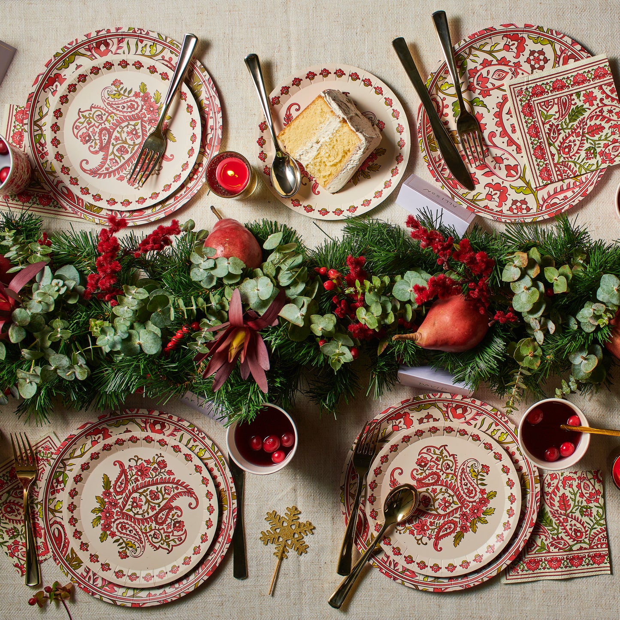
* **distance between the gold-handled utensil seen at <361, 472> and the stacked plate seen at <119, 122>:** 547 mm.
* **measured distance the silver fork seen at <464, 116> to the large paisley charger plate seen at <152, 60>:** 408 mm.
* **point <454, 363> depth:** 751 mm.
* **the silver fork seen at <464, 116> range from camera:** 802 mm.
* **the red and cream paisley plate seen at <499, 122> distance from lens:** 814 mm.
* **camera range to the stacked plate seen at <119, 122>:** 823 mm.
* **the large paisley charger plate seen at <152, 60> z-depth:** 822 mm.
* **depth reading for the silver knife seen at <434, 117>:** 798 mm.
